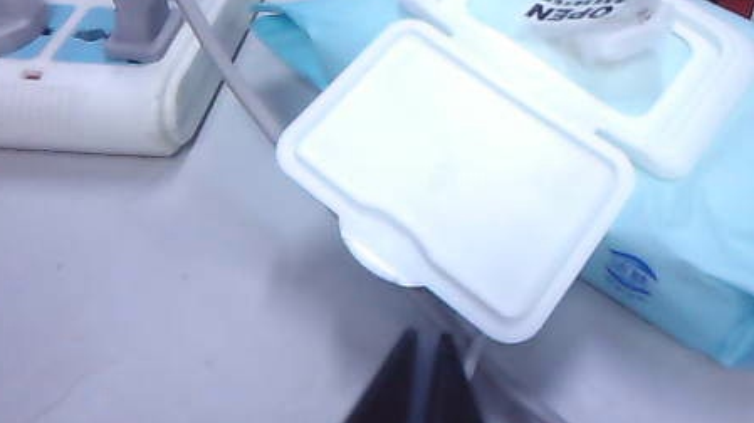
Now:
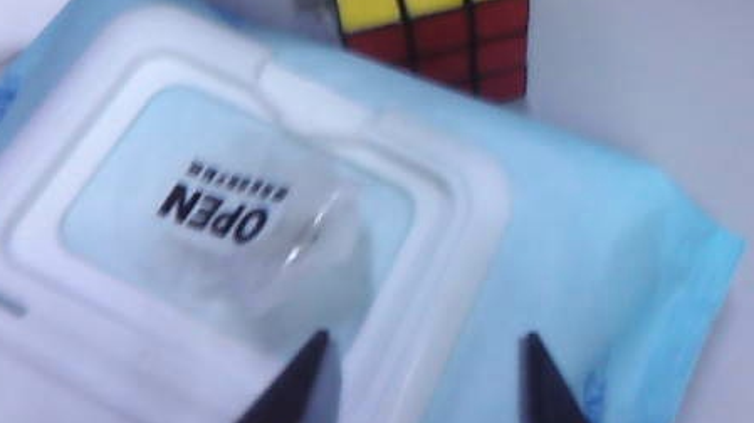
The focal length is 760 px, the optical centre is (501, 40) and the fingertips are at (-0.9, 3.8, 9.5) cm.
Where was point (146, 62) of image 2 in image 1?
out of view
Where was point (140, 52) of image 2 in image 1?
out of view
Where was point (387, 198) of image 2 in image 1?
[671, 41]
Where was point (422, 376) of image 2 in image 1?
[702, 129]
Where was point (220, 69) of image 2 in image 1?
out of view
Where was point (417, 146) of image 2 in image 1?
[697, 15]
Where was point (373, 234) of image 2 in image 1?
[662, 57]
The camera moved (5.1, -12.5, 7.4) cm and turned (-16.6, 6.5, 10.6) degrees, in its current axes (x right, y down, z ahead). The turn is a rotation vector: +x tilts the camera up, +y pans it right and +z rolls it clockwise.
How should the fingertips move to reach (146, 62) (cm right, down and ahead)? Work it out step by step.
Match in image 1: out of view, so can't triangulate
Depth by eye ≈ 19.2 cm
Right of the camera = (x − centre x) × depth / focal length = (146 − 501) × 19.2 / 760 = -9.0 cm
Down from the camera = (y − centre y) × depth / focal length = (62 − 40) × 19.2 / 760 = 0.6 cm
Offset = (right, down, depth) − fingertips = (-9.0, 0.6, 19.2) − (-0.9, 3.8, 9.5) = (-8.1, -3.2, 9.7) cm
Between the fingers? no
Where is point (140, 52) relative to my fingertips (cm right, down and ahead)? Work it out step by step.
Match in image 1: out of view, so can't triangulate
Depth by eye ≈ 19.3 cm
Right of the camera = (x − centre x) × depth / focal length = (140 − 501) × 19.3 / 760 = -9.2 cm
Down from the camera = (y − centre y) × depth / focal length = (52 − 40) × 19.3 / 760 = 0.3 cm
Offset = (right, down, depth) − fingertips = (-9.2, 0.3, 19.3) − (-0.9, 3.8, 9.5) = (-8.3, -3.5, 9.8) cm
Between the fingers? no
